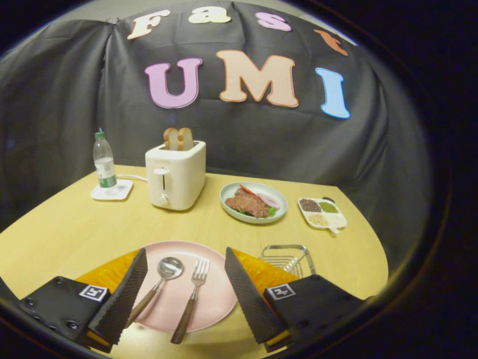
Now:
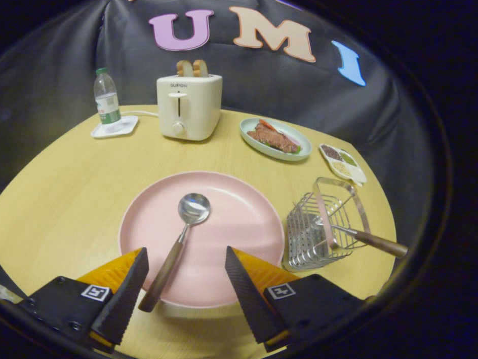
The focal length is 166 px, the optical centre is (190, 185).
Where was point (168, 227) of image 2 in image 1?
[150, 283]
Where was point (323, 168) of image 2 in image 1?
[298, 223]
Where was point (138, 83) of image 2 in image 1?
[135, 143]
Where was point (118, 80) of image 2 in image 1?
[116, 138]
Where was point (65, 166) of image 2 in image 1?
[68, 221]
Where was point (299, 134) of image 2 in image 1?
[276, 192]
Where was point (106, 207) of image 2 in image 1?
[102, 262]
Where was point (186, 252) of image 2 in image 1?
[160, 297]
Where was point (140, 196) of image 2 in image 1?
hidden
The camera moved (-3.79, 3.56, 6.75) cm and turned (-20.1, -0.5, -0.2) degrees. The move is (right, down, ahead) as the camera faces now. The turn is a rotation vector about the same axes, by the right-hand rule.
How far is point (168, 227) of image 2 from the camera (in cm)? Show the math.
Same point in image 1: (150, 283)
Lens distortion: too large to triangulate
Estimated depth ≈ 21.7 cm
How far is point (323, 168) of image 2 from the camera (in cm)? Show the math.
Same point in image 1: (298, 223)
Lens distortion: too large to triangulate
Estimated depth ≈ 31.8 cm
